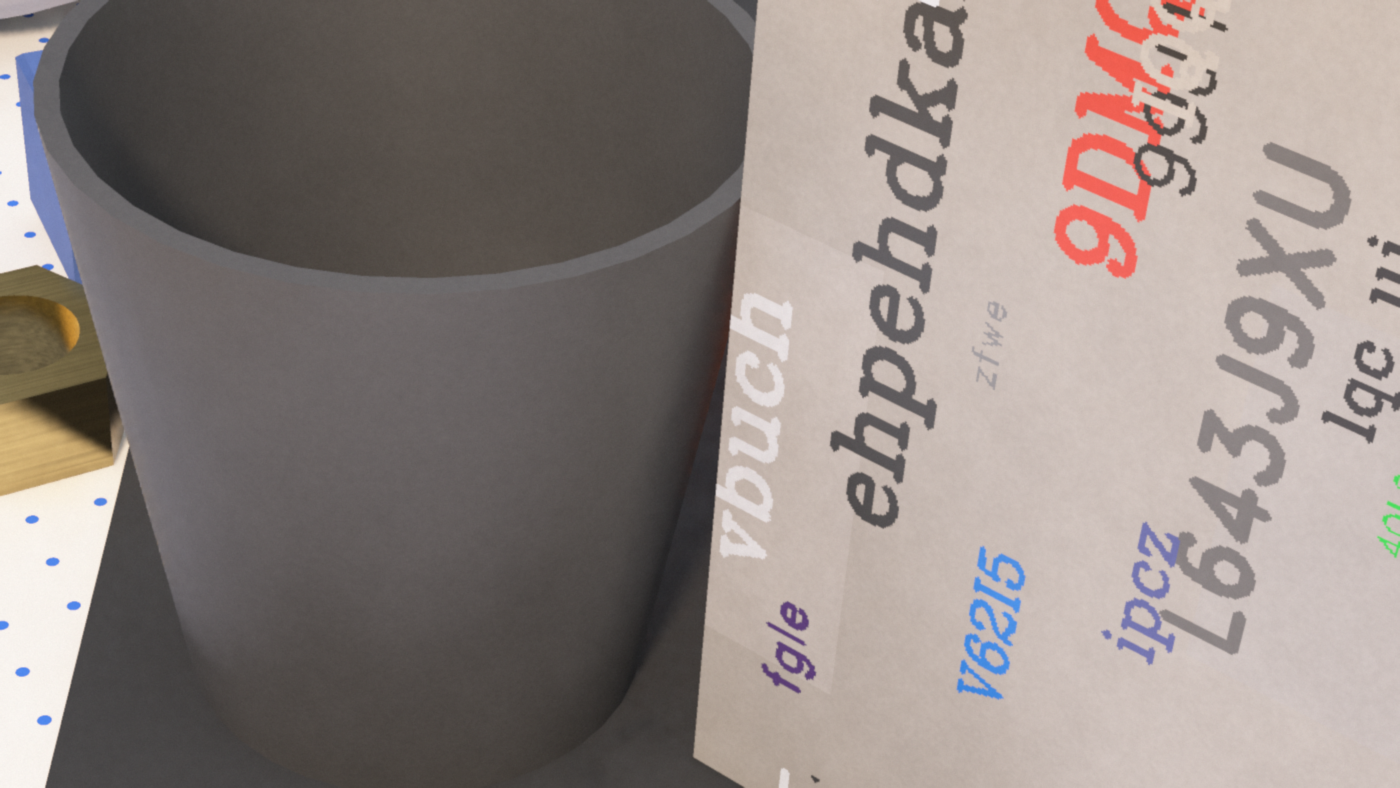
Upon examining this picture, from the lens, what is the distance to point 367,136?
37.0 cm

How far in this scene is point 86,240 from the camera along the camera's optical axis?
1.006 feet

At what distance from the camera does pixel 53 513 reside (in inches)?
15.59

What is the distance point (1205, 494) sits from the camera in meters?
0.284

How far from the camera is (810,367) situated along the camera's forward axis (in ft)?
1.023

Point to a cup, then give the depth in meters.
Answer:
[407,431], 0.303 meters

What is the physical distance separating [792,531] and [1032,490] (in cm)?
3.9

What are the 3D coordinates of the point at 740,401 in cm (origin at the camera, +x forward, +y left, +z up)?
(32.2, -0.5, -0.1)

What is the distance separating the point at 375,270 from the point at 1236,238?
0.497ft

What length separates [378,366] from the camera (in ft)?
0.969

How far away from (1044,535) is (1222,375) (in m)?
0.035

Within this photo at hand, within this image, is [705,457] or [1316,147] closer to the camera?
[1316,147]

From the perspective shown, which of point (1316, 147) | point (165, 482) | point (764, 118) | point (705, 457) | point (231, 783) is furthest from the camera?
point (705, 457)

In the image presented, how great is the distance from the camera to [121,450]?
1.340 ft

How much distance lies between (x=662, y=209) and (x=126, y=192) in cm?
7.0

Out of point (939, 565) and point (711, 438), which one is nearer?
point (939, 565)

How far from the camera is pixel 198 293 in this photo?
295mm

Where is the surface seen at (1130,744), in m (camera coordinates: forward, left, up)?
(0.308, -0.050, -0.040)
